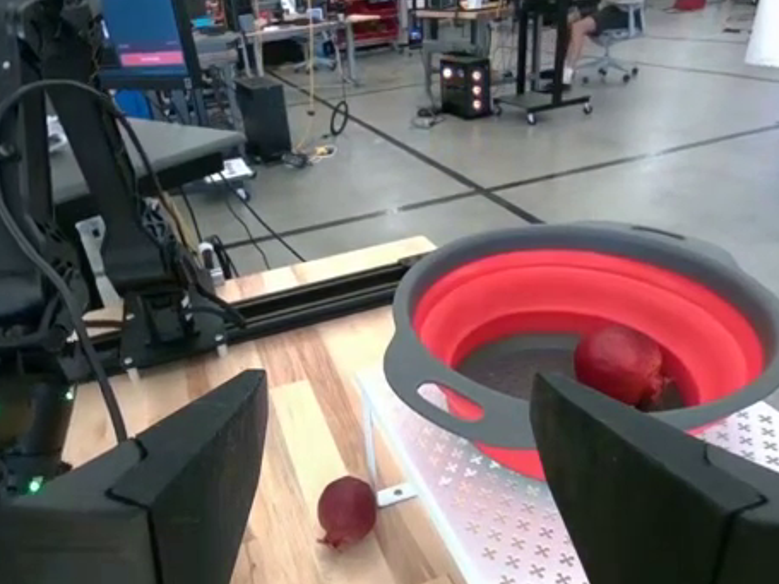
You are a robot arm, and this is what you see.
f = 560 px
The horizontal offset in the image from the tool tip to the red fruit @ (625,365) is 15.6 centimetres to the right.
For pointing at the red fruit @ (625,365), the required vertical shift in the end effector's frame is down.
